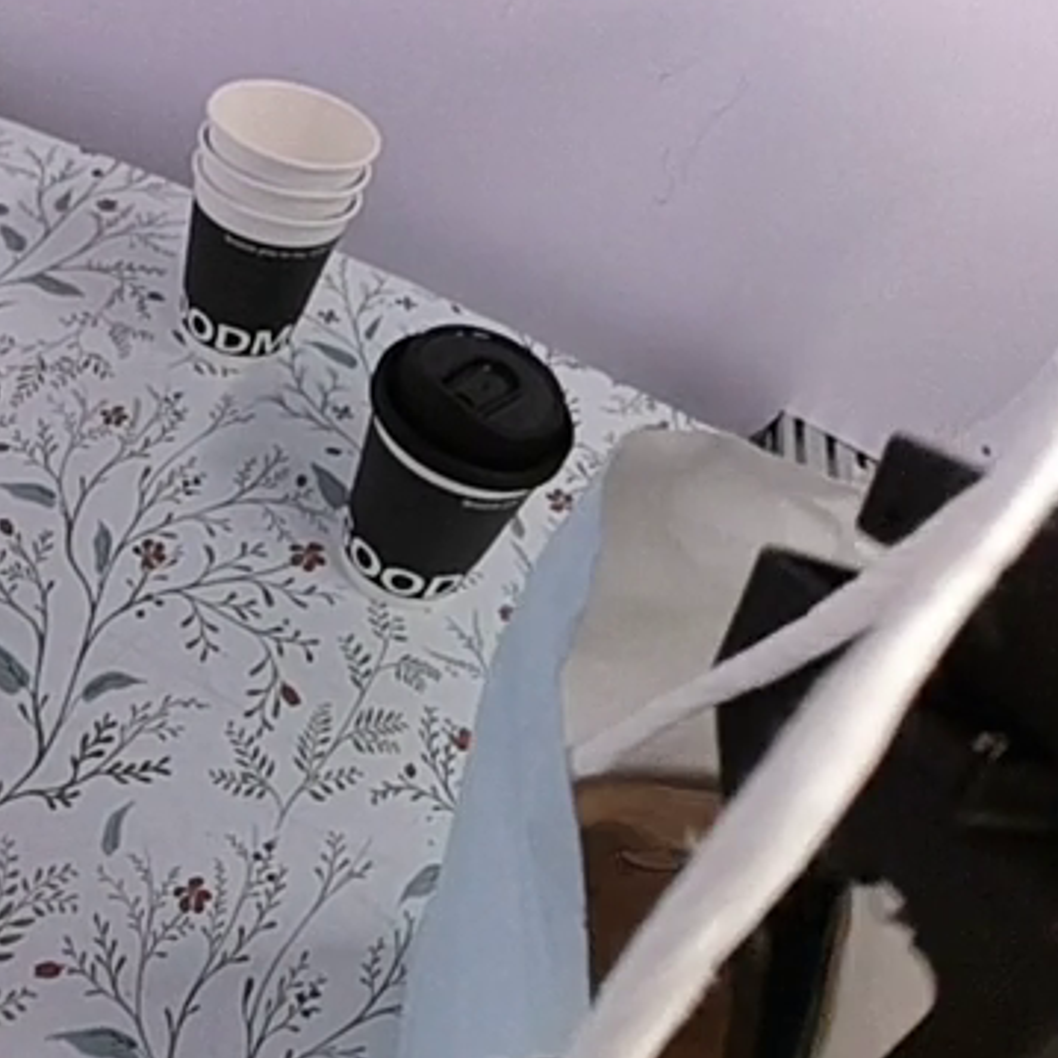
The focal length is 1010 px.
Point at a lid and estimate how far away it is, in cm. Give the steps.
Position in the image: (470, 399)
Endpoints: (383, 360), (568, 452)
Size in pixels = √((568 − 383)² + (452 − 360)²) = 207 px
True size ≈ 8.5 cm
Distance = focal length × true size ÷ size in pixels = 1010 × 8.5 ÷ 207 = 41.5 cm
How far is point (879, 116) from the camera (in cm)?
56.6
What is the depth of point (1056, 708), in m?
0.086
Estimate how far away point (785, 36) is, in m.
0.542
